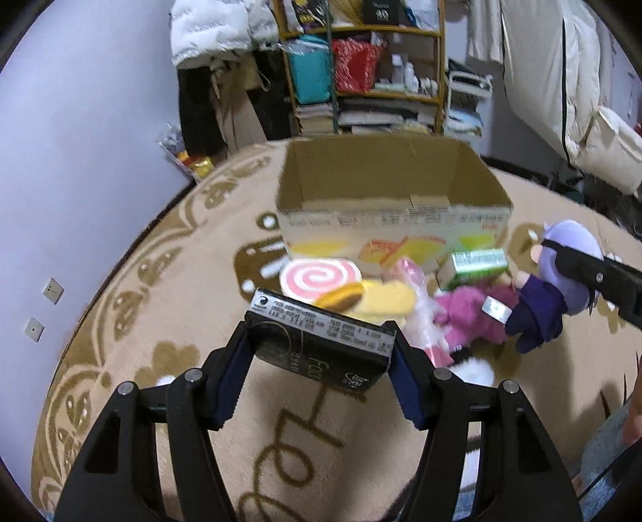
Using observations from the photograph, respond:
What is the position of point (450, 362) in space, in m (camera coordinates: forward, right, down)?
(0.195, 0.126, 0.095)

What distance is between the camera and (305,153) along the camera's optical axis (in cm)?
30.4

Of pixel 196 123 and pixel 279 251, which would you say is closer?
pixel 279 251

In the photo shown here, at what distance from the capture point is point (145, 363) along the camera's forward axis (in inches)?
9.34

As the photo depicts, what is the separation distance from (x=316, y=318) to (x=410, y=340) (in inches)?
5.91

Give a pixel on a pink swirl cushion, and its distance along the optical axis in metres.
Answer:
(316, 278), 0.238 metres

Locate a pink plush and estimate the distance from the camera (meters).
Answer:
(472,316), 0.207 meters

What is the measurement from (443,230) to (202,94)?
110.1 cm

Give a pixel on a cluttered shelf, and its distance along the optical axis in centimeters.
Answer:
(369, 71), 81.2 centimeters

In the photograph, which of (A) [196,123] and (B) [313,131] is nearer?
(A) [196,123]

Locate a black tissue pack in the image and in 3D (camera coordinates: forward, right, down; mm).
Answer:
[321, 348], at (93, 1, 34)

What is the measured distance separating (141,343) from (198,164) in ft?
3.464

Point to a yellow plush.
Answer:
(385, 302)

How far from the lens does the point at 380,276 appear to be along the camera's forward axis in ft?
0.951

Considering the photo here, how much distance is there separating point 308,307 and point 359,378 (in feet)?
0.127

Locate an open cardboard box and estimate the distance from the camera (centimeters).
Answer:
(393, 225), 21.5 centimeters

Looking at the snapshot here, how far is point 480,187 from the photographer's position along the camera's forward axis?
0.257 m

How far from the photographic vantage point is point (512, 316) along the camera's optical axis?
0.457 ft

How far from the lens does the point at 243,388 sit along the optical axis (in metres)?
0.223

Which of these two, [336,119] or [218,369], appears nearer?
[218,369]

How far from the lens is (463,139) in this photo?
2.837ft

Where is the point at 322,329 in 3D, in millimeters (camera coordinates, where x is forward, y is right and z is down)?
(96, 2, 27)

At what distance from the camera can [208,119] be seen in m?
0.899
